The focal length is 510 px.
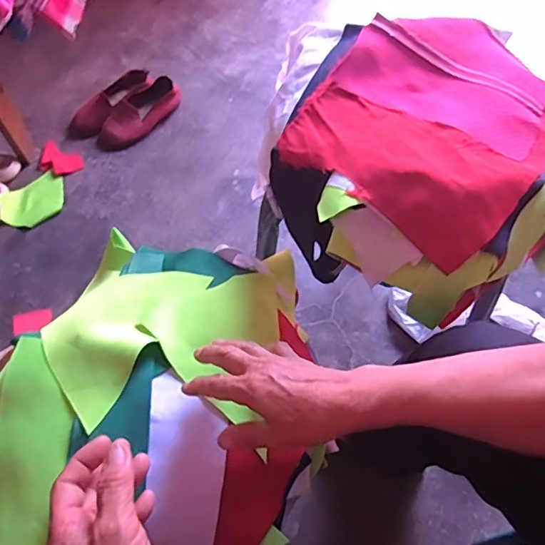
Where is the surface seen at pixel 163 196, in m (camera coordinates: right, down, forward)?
(-0.223, -0.154, 1.028)

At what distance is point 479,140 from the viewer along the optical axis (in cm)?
50.3

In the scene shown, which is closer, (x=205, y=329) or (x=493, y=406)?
(x=493, y=406)

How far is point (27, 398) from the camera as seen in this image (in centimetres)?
48.2

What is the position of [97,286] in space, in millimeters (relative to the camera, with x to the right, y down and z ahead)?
(-201, 16, 582)

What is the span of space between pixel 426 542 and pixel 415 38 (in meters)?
0.650

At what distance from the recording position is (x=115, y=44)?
4.309 ft

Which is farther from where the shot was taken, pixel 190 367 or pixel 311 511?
pixel 311 511

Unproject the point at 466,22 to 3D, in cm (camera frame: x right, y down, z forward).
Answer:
(22.4, -28.9, 58.4)

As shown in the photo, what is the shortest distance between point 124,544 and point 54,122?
41.37 inches

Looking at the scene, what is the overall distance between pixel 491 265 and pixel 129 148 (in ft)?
2.847

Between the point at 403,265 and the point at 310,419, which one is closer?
the point at 310,419

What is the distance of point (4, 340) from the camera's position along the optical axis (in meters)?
0.842

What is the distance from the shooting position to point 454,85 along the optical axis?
0.550 m

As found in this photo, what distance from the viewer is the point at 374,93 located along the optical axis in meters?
0.532

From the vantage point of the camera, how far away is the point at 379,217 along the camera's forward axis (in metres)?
0.465

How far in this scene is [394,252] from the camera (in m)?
0.475

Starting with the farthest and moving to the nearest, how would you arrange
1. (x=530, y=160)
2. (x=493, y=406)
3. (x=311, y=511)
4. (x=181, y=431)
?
(x=311, y=511), (x=530, y=160), (x=181, y=431), (x=493, y=406)

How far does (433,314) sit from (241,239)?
52.3 cm

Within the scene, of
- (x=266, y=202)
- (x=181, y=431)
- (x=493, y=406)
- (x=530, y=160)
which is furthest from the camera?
(x=266, y=202)

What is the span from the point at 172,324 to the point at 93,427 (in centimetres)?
12.0

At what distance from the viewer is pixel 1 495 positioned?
0.448 metres

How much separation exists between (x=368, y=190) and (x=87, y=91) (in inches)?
37.35
